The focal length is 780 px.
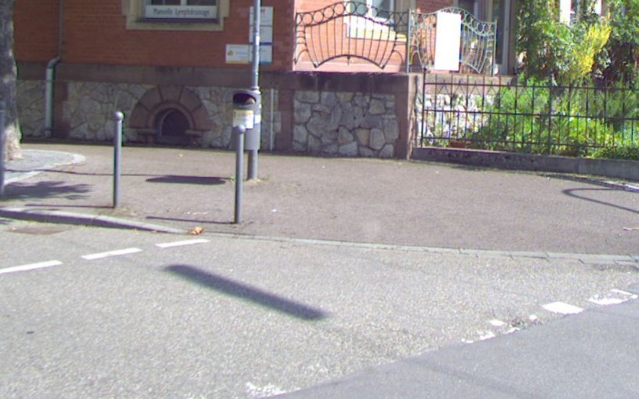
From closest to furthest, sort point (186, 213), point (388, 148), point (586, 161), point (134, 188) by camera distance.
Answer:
point (186, 213)
point (134, 188)
point (586, 161)
point (388, 148)

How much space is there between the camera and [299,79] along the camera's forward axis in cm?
1265

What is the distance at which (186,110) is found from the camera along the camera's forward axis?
13323 millimetres

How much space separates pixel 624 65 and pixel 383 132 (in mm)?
8373

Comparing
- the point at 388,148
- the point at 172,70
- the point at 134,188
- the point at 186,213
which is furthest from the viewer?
the point at 172,70

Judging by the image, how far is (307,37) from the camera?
12.8 m

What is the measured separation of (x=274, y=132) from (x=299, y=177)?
9.24 ft

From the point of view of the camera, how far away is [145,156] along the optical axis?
11.7m

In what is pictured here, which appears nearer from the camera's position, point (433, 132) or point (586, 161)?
point (586, 161)

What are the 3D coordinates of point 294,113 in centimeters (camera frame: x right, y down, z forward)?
(-40, -137, 1274)

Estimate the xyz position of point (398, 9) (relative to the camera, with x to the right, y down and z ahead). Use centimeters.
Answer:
(125, -287, 1194)

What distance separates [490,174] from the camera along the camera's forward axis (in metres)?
10.9

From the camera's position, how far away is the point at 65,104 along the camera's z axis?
13859 mm

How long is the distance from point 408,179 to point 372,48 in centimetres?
445

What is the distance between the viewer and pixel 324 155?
40.4ft

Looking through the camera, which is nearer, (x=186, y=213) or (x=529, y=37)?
(x=186, y=213)

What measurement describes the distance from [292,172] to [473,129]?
12.2ft

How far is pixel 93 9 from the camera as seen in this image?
1353 cm

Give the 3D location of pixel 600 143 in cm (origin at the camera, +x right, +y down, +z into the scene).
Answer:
(414, -78, 1127)

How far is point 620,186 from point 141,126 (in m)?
7.82

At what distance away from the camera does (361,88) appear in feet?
40.2

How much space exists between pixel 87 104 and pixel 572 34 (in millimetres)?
8885

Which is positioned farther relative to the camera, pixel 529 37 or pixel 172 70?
pixel 529 37
